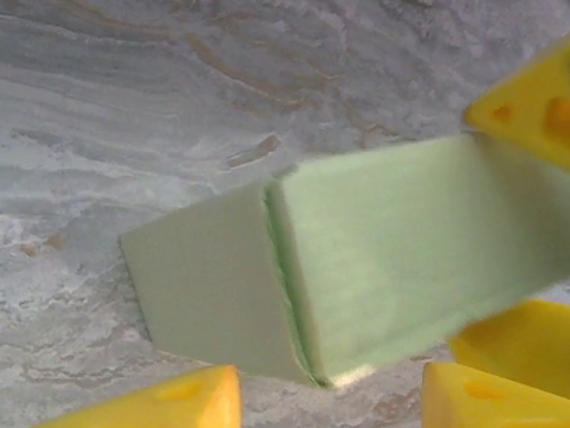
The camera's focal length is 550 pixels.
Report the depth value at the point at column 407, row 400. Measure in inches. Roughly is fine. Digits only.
9
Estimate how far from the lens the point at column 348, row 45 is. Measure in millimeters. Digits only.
242
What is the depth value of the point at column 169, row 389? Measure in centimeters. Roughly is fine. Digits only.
8
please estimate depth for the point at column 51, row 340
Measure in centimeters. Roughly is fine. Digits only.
17
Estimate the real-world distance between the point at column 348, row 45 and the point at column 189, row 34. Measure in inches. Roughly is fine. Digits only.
3
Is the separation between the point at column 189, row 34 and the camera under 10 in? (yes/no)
Yes
